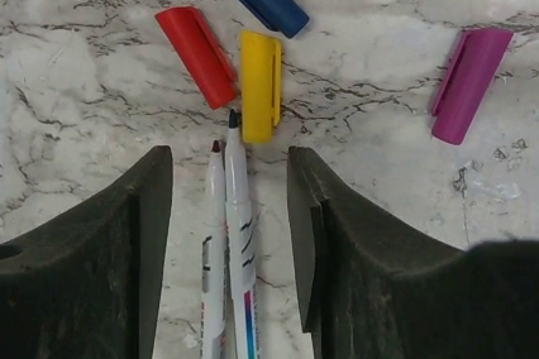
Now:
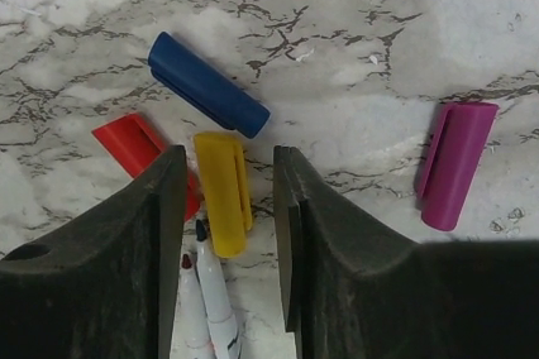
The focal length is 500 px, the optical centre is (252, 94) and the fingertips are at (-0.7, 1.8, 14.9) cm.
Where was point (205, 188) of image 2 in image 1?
[243, 83]
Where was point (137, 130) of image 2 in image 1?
[193, 22]
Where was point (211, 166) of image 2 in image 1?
[251, 63]
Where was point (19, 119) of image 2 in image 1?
[94, 3]
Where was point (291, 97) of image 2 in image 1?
[330, 10]
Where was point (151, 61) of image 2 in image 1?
out of view
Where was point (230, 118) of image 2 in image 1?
[275, 21]
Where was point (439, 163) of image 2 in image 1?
[453, 86]
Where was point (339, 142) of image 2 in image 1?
[366, 56]
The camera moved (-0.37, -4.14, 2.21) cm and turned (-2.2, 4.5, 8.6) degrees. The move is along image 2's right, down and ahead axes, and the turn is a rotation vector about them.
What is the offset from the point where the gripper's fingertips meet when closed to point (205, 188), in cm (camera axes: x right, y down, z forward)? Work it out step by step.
In image 1: (243, 83)
Lens distortion: small
With the camera's turn undone = (243, 83) rotated by (2.2, -4.5, -8.6) degrees = (201, 68)
Parallax in y = 68 - 188 = -120 px
Pixels from centre = 68 - 94 = -26 px
Depth = (focal length * move down - pixels from centre * move ahead) / parallax = (500 * (-4.14) - (-26) * 2.21) / (-120) = (-2070 - (-57.46)) / (-120) = -2012.54 / (-120) = 16.8 cm
Right of the camera = (x - centre x) * depth / focal length = (205 - 252) * 16.8 / 500 = -1.6 cm
Down from the camera = (y - centre y) * depth / focal length = (188 - 94) * 16.8 / 500 = 3.2 cm
From the fingertips = (right, down, depth) - fingertips = (-1.6, 3.2, 16.8) - (-0.7, 1.8, 14.9) = (-0.9, 1.4, 1.9) cm
If I closed now, would that point be between the fingertips? no
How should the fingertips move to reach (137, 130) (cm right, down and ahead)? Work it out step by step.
In image 1: (193, 22)
Lens distortion: small
With the camera's turn undone = (193, 22) rotated by (2.2, -4.5, -8.6) degrees = (141, 14)
Parallax in y = 14 - 130 = -116 px
Pixels from centre = 14 - 94 = -80 px
Depth = (focal length * move down - pixels from centre * move ahead) / parallax = (500 * (-4.14) - (-80) * 2.21) / (-116) = (-2070 - (-176.8)) / (-116) = -1893.2 / (-116) = 16.3 cm
Right of the camera = (x - centre x) * depth / focal length = (137 - 252) * 16.3 / 500 = -3.7 cm
Down from the camera = (y - centre y) * depth / focal length = (130 - 94) * 16.3 / 500 = 1.2 cm
From the fingertips = (right, down, depth) - fingertips = (-3.7, 1.2, 16.3) - (-0.7, 1.8, 14.9) = (-3.0, -0.6, 1.4) cm
If I closed now, would that point be between the fingertips? maybe
